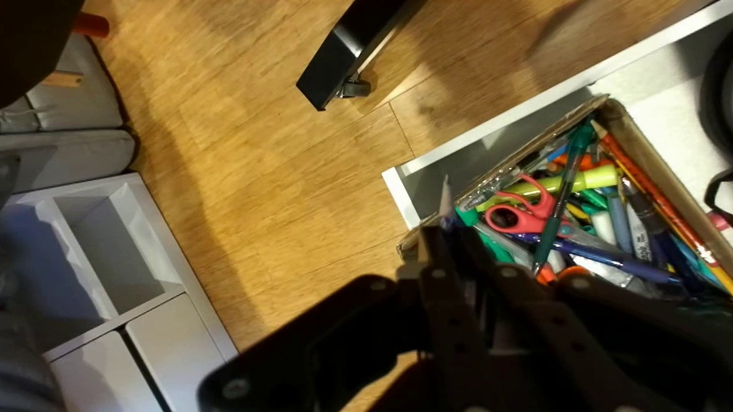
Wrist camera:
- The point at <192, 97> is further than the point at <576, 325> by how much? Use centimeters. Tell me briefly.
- Roughly 108.2 centimetres.
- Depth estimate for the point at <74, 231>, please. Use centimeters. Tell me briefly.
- That's 116.0 centimetres.
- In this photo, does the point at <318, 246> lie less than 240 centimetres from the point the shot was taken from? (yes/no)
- yes
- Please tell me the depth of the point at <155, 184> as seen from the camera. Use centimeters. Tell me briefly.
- Roughly 132.1 centimetres from the viewpoint.
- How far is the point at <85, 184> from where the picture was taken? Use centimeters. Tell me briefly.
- About 116.2 centimetres from the camera.
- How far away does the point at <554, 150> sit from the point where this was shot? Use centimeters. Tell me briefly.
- It's about 35.4 centimetres away.
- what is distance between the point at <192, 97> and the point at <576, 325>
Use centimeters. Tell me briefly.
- It's about 124.3 centimetres.
